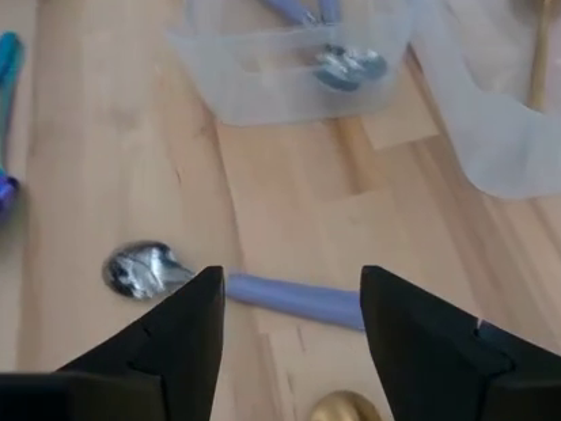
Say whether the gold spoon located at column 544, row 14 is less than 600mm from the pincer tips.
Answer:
Yes.
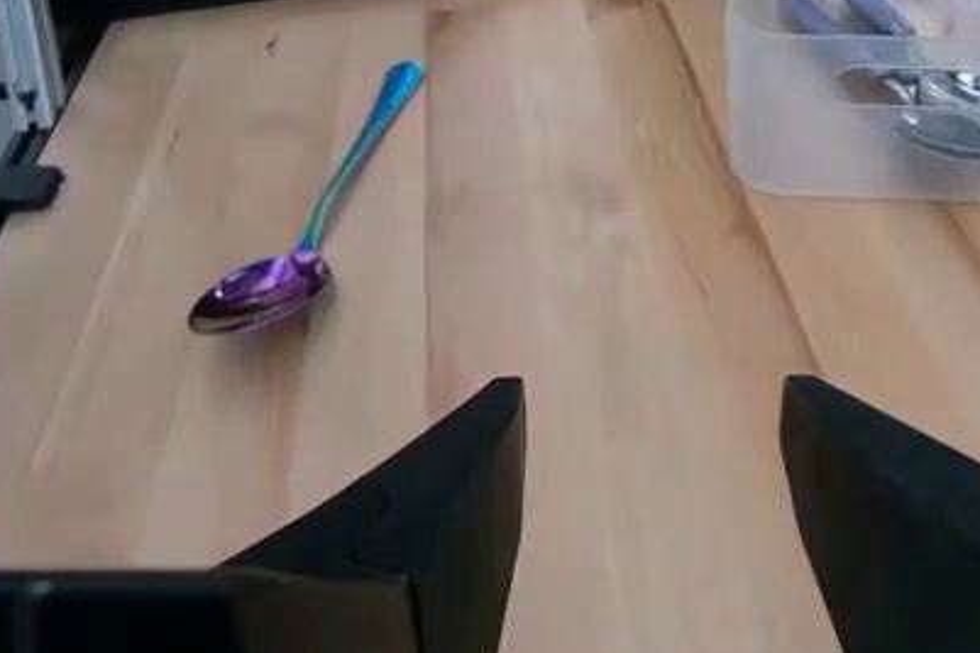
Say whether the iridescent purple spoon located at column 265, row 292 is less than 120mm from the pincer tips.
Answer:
No.
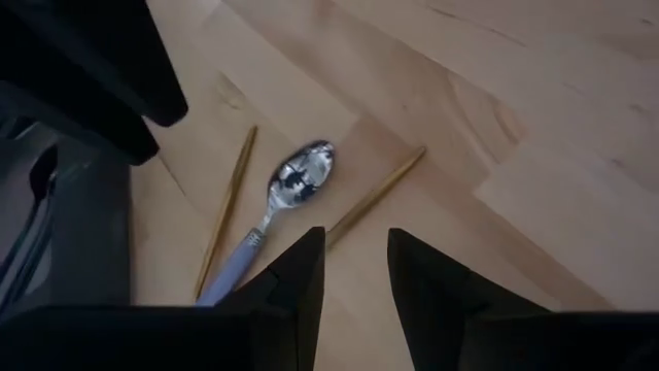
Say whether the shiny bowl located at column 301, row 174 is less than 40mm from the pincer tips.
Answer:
No.
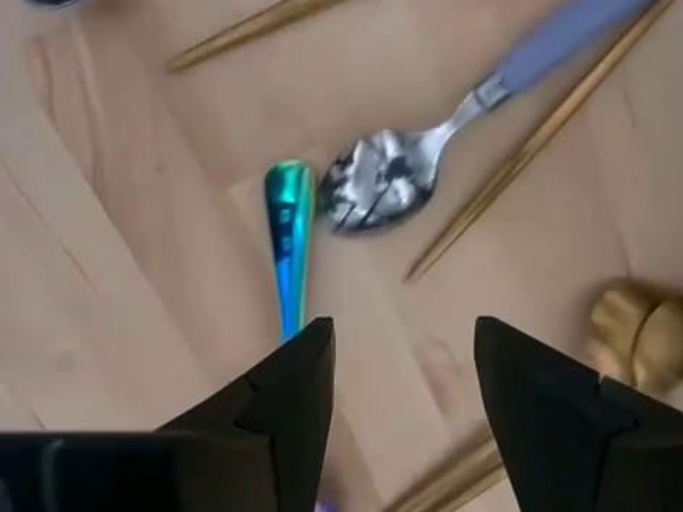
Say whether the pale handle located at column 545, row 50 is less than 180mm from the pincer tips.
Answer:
Yes.
